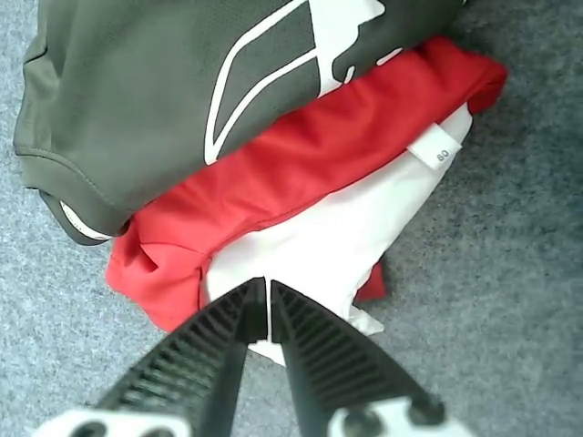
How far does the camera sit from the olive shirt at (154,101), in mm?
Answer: The olive shirt at (154,101) sits about 166 millimetres away.
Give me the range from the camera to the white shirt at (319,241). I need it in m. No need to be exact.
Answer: I'd say 0.19 metres.
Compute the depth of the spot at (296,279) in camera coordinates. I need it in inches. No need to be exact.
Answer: 8 inches from the camera.
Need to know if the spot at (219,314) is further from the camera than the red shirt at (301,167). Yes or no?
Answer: no
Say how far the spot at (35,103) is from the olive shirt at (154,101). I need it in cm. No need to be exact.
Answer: That's roughly 9 centimetres.
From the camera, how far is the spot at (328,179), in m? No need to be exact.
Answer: 0.18 metres, roughly.
